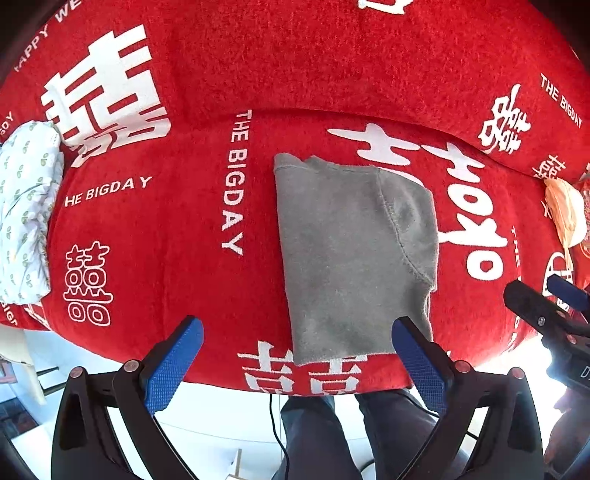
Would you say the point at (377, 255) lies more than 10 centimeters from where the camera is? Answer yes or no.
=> Yes
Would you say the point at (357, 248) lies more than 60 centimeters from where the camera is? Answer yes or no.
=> No
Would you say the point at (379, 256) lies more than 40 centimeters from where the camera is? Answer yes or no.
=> No
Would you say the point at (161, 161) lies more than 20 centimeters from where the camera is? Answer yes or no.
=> Yes
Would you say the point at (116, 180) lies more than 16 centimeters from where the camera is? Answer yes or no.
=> Yes
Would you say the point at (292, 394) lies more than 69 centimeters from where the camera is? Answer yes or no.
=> No
